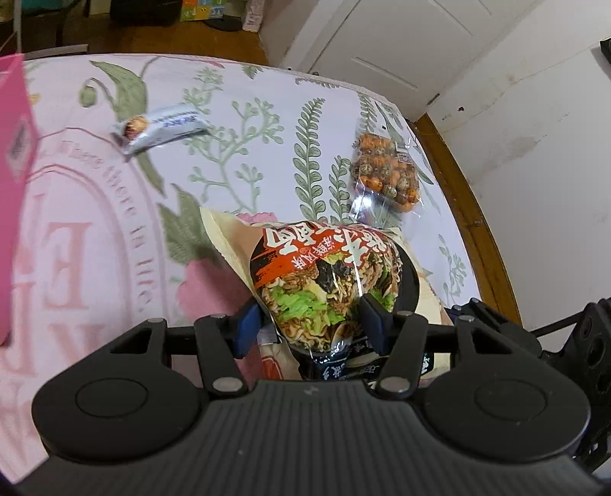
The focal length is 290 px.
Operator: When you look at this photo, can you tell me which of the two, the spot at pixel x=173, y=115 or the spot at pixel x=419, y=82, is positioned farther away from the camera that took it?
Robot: The spot at pixel x=419, y=82
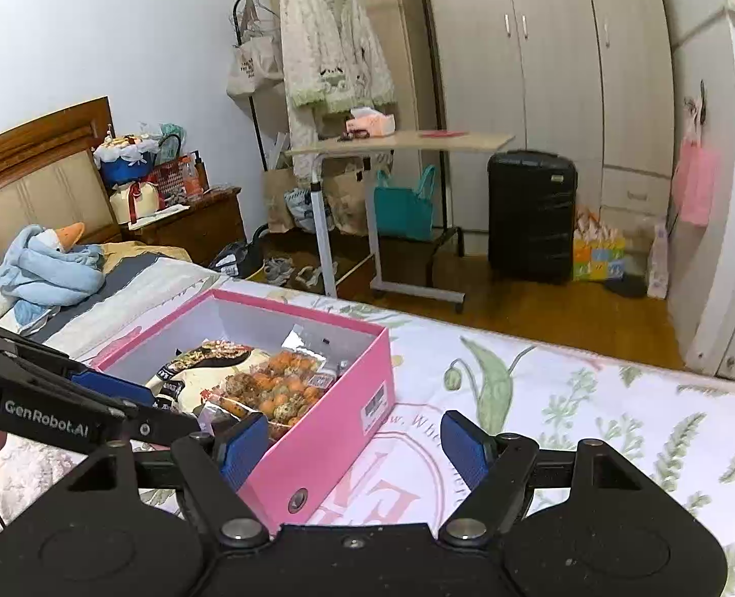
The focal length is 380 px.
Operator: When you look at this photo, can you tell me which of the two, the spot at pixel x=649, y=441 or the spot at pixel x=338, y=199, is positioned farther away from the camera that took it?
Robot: The spot at pixel x=338, y=199
